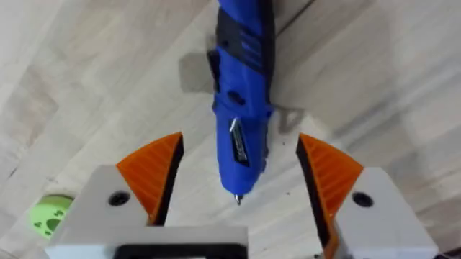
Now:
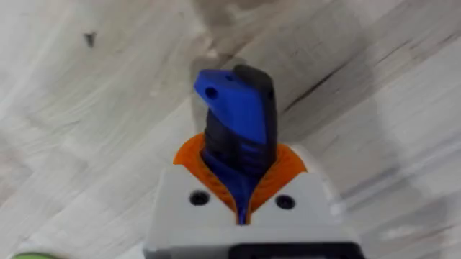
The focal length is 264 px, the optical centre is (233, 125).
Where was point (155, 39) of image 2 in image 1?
out of view
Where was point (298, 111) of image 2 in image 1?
[285, 39]
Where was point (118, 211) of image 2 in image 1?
[130, 150]
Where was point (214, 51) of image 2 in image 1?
out of view
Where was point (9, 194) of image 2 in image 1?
[39, 131]
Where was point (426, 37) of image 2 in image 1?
out of view
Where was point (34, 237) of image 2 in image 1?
[59, 178]
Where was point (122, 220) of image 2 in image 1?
hidden
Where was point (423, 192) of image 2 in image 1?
[416, 131]
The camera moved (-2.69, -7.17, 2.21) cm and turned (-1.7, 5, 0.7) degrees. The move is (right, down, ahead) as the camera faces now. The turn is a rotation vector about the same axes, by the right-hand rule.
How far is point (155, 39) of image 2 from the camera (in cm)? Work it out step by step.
Same point in image 1: out of view, so can't triangulate
Depth ≈ 18.0 cm
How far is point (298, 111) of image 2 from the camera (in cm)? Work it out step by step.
Same point in image 1: (285, 39)
Lens distortion: small
Corrected for the turn = (285, 39) rotated by (1.7, -5, -0.7) degrees = (261, 31)
Disparity in y = 31 - 111 = -80 px
Pixels from centre = 31 - 125 = -94 px
Depth = (focal length * move down - pixels from centre * move ahead) / disparity = (264 * (-7.17) - (-94) * 2.21) / (-80) = (-1892.88 - (-207.74)) / (-80) = -1685.14 / (-80) = 21.1 cm
